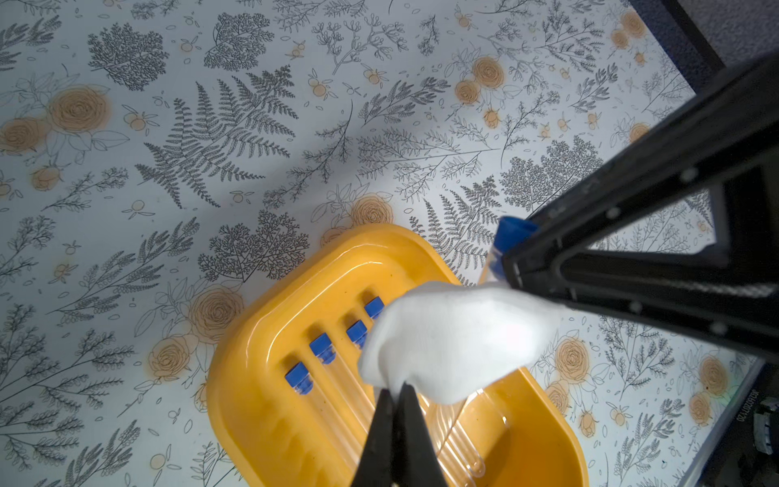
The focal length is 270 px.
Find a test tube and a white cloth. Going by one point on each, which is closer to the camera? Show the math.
Test tube: pixel (336, 367), depth ≈ 22.0 cm
White cloth: pixel (458, 327), depth ≈ 8.8 cm
Compare the depths: 8.8 < 22.0
Closer: white cloth
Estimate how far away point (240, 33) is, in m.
0.263
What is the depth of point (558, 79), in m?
0.336
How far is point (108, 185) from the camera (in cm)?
21.7
